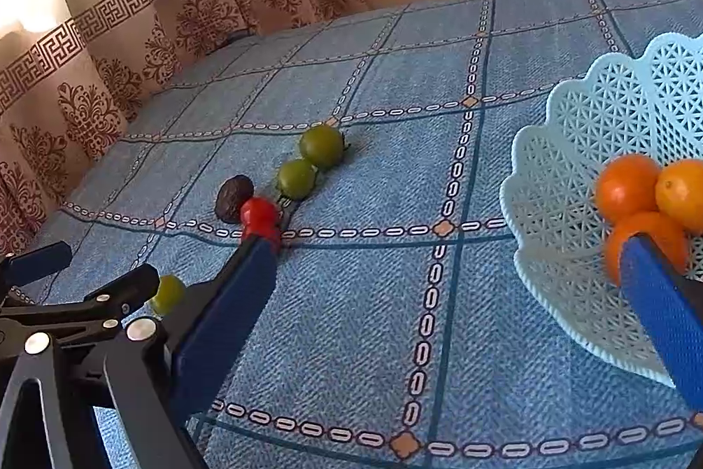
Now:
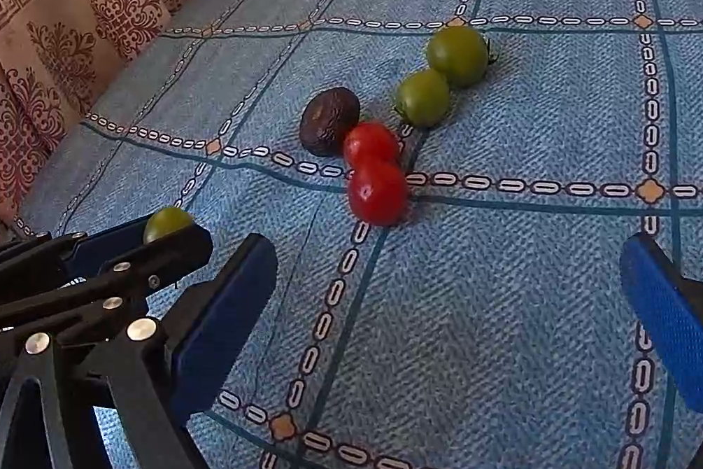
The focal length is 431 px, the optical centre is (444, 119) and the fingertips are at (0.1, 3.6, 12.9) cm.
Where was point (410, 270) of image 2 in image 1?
[278, 291]
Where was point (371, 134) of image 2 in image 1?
[258, 205]
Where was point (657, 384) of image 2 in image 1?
[433, 360]
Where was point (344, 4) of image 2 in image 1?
[255, 112]
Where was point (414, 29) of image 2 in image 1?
[302, 128]
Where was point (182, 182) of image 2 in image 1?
[138, 248]
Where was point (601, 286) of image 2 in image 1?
[398, 294]
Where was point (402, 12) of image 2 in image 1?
[295, 116]
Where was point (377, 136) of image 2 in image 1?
[262, 206]
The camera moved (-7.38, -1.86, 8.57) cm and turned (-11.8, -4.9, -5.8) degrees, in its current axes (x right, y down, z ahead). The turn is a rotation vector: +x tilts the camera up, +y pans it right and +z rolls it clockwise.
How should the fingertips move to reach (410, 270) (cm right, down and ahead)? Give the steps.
In image 1: (278, 291)
Lens distortion: too large to triangulate
Depth by eye ≈ 17.2 cm
Right of the camera ≈ -1.4 cm
Down from the camera ≈ 6.3 cm
From the fingertips = (right, down, depth) − fingertips = (-1.4, 6.3, 17.2) − (0.1, 3.6, 12.9) = (-1.5, 2.7, 4.3) cm
Is that point where the fingertips would close? no
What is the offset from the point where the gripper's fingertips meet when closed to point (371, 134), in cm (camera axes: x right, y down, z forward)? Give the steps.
In image 1: (258, 205)
Lens distortion: too large to triangulate
Depth by eye ≈ 20.6 cm
Right of the camera = (x − centre x) × depth ÷ focal length = (371 − 444) × 20.6 ÷ 431 = -3.5 cm
Down from the camera = (y − centre y) × depth ÷ focal length = (134 − 119) × 20.6 ÷ 431 = 0.7 cm
From the fingertips = (right, down, depth) − fingertips = (-3.5, 0.7, 20.6) − (0.1, 3.6, 12.9) = (-3.6, -2.9, 7.7) cm
Is that point where the fingertips would close? no
